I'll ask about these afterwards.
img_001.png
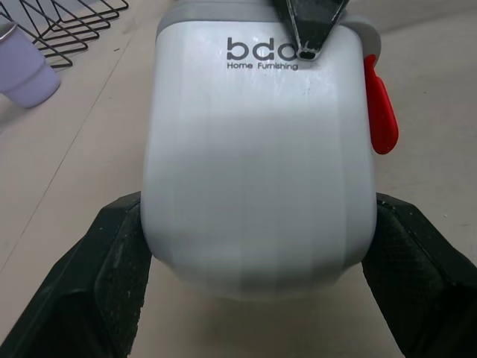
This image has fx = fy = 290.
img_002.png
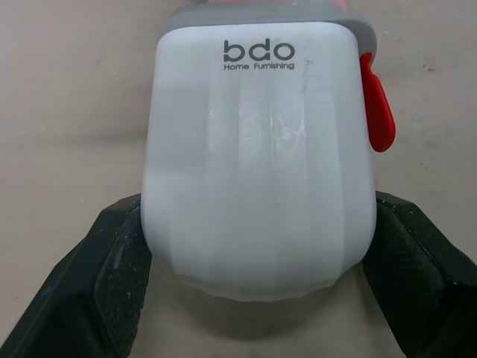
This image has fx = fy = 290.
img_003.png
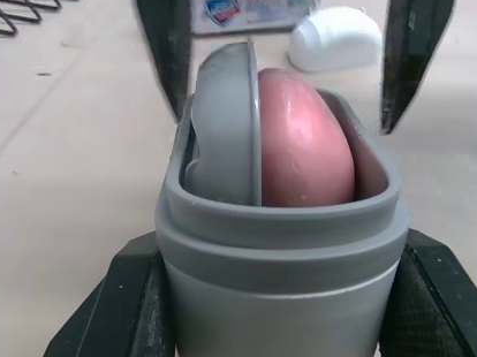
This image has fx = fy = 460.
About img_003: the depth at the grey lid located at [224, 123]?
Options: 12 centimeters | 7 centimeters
7 centimeters

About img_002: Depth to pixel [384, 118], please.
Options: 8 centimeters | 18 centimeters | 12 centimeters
8 centimeters

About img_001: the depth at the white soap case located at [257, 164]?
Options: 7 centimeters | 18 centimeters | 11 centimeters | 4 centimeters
7 centimeters

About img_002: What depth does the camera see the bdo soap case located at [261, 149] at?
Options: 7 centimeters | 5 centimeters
7 centimeters

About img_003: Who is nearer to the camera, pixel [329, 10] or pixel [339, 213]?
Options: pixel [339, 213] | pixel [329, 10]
pixel [339, 213]

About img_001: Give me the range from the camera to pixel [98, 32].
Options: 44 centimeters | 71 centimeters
44 centimeters

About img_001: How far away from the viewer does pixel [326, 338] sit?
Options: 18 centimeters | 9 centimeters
9 centimeters

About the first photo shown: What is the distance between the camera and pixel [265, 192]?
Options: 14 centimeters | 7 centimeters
7 centimeters

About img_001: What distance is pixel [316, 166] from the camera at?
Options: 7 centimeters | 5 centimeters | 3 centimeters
7 centimeters

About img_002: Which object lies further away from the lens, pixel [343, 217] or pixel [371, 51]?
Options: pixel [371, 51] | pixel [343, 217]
pixel [371, 51]

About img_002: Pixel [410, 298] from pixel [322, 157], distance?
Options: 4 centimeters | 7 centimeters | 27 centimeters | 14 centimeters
4 centimeters

